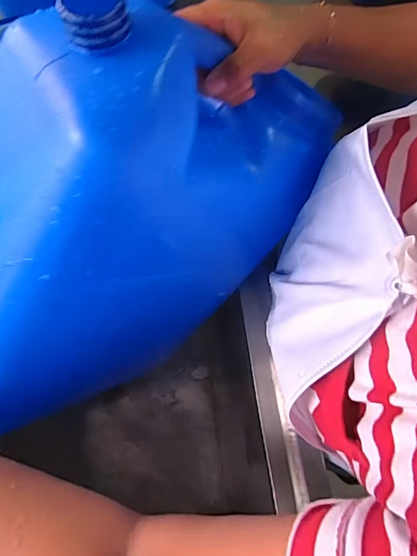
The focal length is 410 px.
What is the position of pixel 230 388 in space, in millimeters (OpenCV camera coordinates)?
(40, 196, 854)

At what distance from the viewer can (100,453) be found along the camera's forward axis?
791mm

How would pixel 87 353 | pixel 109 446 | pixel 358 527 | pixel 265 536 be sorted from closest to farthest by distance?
1. pixel 358 527
2. pixel 265 536
3. pixel 87 353
4. pixel 109 446

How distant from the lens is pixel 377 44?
349mm

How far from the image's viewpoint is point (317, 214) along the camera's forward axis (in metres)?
0.347

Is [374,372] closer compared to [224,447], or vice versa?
[374,372]

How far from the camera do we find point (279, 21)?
292 millimetres

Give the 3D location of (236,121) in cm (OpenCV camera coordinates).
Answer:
(2.4, -13.8, 33.8)

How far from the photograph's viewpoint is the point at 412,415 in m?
0.208

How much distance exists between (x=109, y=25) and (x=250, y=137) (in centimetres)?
16.8

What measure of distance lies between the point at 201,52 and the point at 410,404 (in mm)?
246

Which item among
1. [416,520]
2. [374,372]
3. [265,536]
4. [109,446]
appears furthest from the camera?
[109,446]

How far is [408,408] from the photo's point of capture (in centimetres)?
21.1

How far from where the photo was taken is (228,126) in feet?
1.112

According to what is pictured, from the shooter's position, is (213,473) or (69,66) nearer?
(69,66)

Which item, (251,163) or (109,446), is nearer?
(251,163)

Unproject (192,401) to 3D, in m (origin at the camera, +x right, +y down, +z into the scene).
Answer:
(-0.032, 0.218, 0.842)

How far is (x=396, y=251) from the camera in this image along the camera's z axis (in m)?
0.214

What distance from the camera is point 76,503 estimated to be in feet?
1.030

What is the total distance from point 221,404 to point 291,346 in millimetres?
579

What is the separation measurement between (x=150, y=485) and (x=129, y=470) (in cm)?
4.3

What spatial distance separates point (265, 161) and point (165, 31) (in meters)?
0.143
